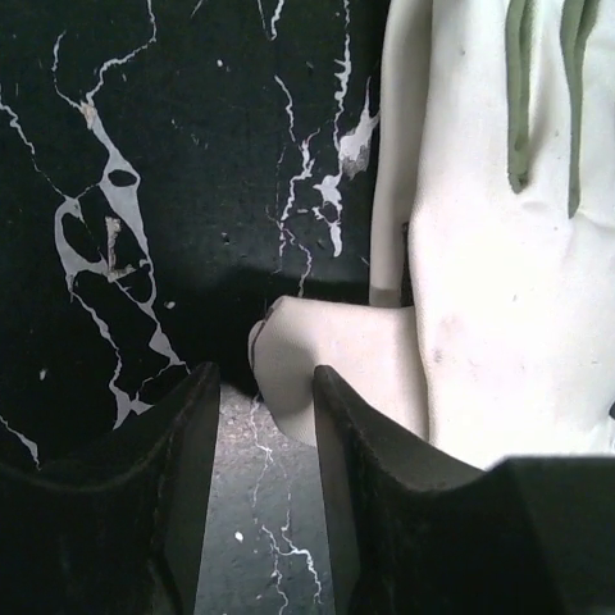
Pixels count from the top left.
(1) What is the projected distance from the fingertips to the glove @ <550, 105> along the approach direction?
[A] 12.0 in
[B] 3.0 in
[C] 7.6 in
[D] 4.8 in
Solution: B
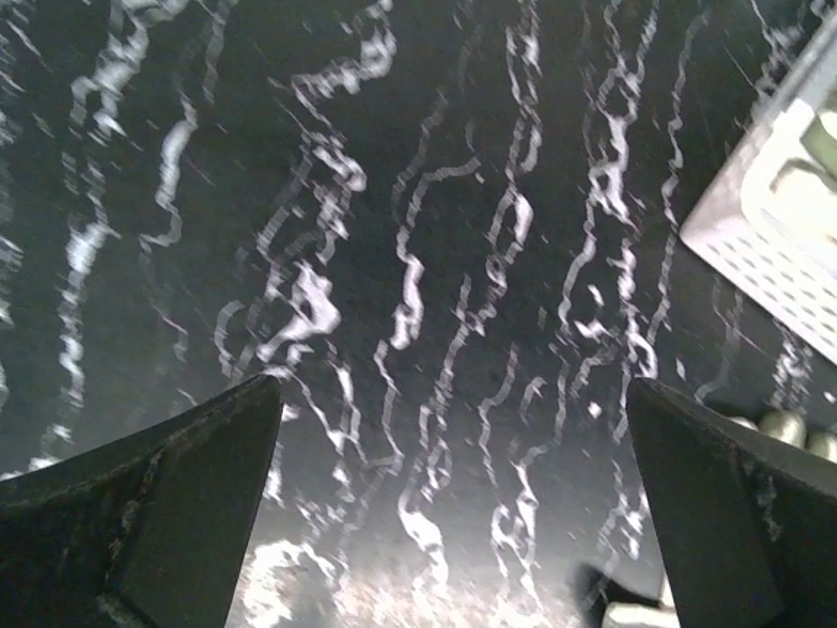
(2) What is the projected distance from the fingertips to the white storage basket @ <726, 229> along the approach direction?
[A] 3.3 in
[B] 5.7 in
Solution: B
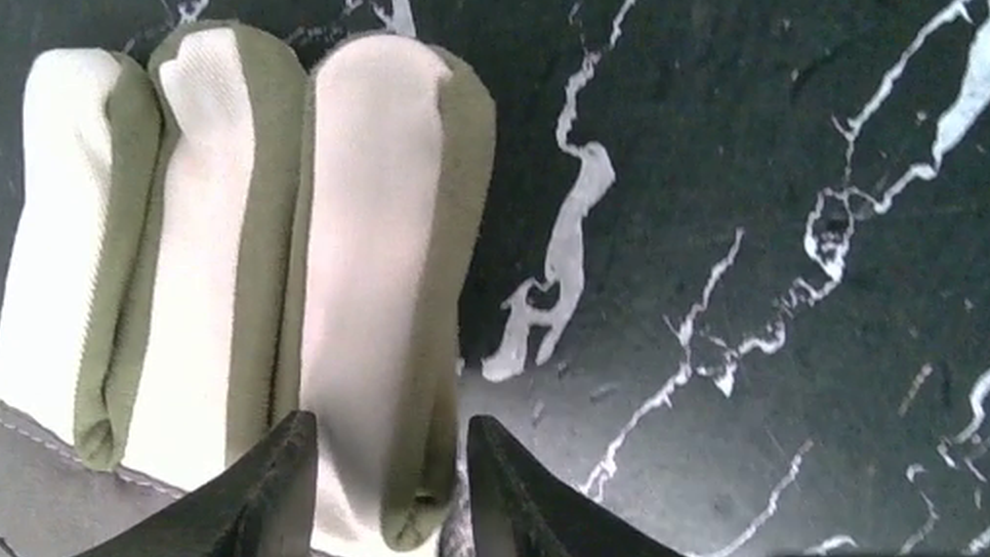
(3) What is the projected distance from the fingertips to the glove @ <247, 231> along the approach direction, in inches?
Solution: 0.8 in.
